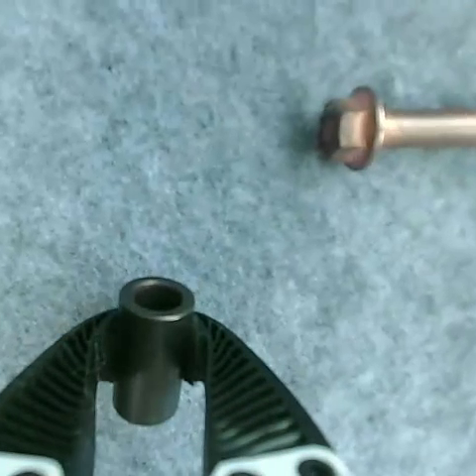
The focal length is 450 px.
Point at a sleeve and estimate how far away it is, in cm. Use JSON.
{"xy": [148, 372], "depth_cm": 11.0}
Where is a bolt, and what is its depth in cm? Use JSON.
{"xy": [404, 130], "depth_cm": 11.1}
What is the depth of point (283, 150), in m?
0.121
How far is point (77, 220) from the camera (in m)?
0.126
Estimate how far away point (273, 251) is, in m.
0.126
